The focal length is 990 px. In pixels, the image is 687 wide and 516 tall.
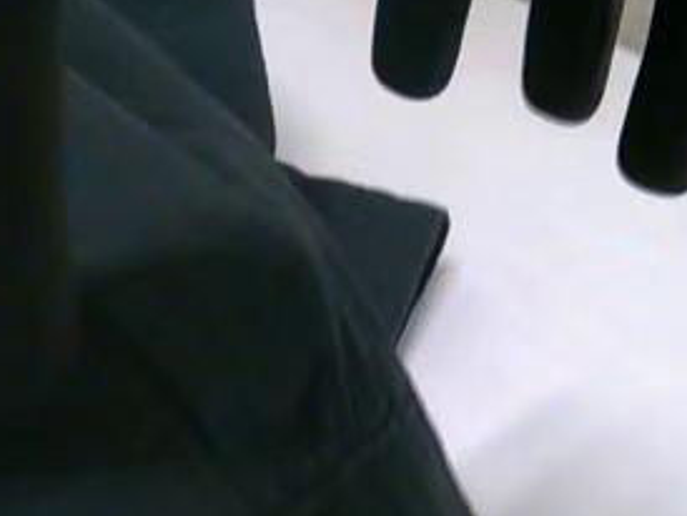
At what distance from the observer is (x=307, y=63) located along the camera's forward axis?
0.59 metres

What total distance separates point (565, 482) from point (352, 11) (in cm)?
45.2

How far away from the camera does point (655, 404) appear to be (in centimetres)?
36.4

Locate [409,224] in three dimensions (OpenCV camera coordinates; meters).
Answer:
(0.027, -0.013, 0.393)

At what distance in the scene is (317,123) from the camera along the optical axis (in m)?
0.52

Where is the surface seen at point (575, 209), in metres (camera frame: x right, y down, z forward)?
(0.117, -0.024, 0.495)

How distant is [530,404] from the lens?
35.0 cm

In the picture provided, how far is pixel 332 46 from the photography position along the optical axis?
0.63m

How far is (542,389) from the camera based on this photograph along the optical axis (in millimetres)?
359

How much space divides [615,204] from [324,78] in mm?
181

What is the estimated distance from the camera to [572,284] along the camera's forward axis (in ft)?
1.41

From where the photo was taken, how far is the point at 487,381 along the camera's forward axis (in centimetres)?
35.7

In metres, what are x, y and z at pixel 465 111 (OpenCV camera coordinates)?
(0.071, -0.084, 0.580)

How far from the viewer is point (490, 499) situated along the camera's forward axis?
30.4 cm
